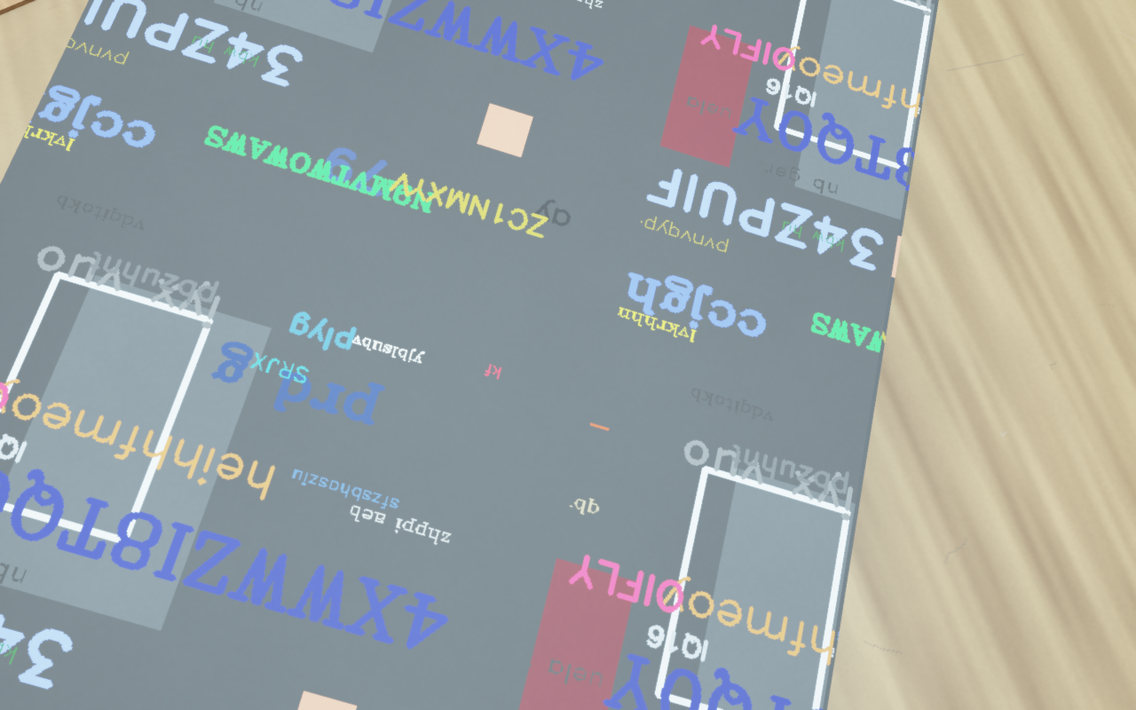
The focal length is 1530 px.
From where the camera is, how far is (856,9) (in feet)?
0.96

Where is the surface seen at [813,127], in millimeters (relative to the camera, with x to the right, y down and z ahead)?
(44, -41, 278)

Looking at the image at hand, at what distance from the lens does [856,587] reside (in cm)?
27.0

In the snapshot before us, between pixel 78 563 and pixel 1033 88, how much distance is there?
21.6cm

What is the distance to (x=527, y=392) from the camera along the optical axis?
9.65 inches

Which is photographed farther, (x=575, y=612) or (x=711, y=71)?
(x=711, y=71)

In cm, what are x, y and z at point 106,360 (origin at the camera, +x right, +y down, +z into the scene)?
(-7.0, 0.1, 23.4)

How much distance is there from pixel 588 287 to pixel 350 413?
0.150 ft

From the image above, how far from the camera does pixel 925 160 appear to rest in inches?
12.25

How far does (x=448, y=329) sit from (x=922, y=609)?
0.322 feet

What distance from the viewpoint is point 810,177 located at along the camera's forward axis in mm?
273

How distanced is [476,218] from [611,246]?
0.02 m

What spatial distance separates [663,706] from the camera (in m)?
0.23

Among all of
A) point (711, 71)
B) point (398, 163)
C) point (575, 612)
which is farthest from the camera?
point (711, 71)

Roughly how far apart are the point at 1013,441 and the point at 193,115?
6.30 inches

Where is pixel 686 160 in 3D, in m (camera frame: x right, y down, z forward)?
(0.021, -0.034, 0.269)

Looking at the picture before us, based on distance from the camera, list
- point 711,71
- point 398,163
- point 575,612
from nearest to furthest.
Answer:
point 575,612 → point 398,163 → point 711,71

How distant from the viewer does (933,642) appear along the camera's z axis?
0.880 ft

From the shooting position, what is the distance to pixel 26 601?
0.22 m

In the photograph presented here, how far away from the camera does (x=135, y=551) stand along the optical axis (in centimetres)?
22.2

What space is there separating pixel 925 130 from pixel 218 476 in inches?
6.47

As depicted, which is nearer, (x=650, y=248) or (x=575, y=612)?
(x=575, y=612)
